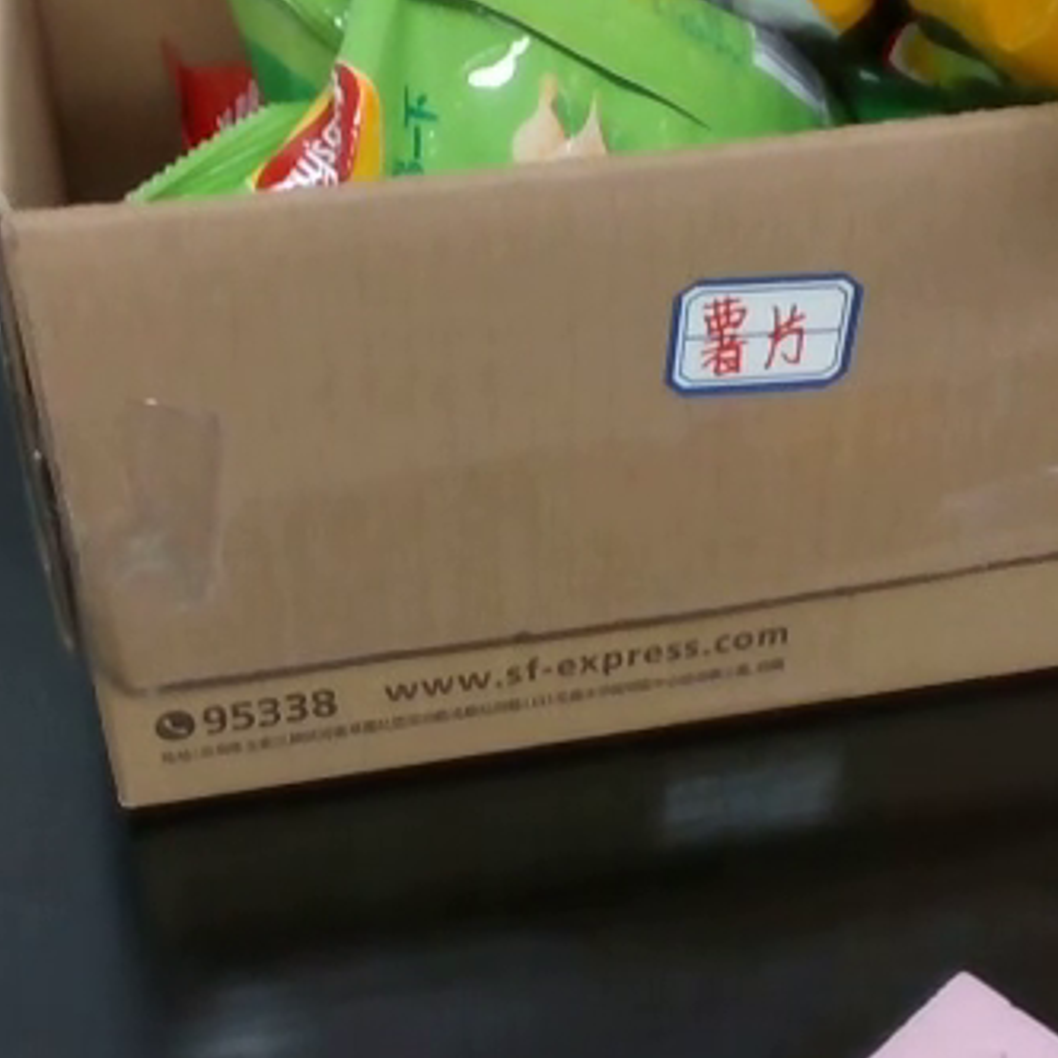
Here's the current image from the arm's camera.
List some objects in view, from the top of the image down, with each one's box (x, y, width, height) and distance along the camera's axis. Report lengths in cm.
1. green chip bag: [838, 19, 217, 105], 42.7 cm
2. green chip bag: [127, 102, 179, 102], 35.6 cm

